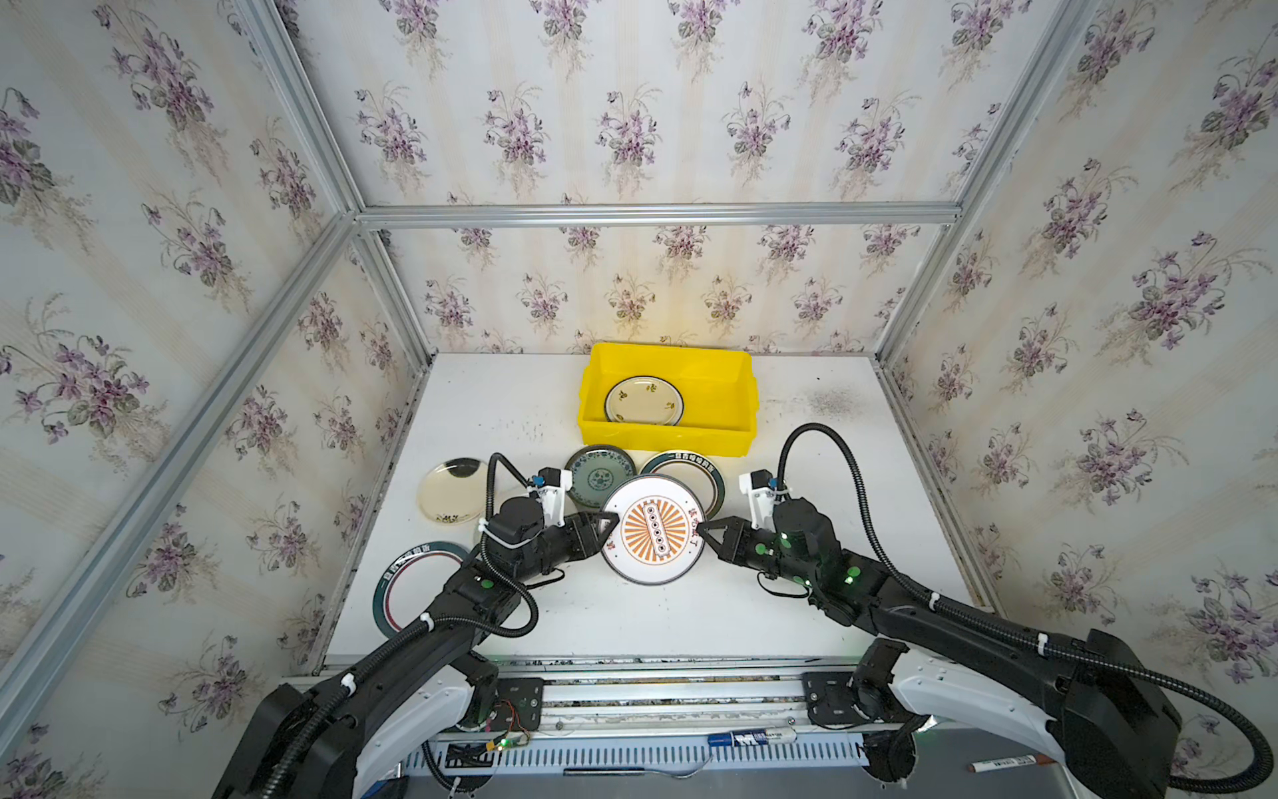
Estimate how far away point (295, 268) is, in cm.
81.3
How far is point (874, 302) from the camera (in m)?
1.19
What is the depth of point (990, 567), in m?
0.94
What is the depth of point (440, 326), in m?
1.21
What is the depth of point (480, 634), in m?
0.58
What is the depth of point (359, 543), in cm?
95.6
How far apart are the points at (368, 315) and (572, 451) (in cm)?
53.5
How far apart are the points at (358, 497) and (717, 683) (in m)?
0.78
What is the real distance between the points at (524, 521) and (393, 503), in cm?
49.3
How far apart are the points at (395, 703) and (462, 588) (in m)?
0.15
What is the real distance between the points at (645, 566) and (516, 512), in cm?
24.6
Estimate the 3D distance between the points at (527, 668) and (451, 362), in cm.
75.8
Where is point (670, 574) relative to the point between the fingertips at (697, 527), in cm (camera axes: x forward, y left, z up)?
-3.1, 4.6, -6.5
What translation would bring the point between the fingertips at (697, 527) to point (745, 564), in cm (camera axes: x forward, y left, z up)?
-7.5, -6.2, -3.5
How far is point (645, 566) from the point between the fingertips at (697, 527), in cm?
10.4
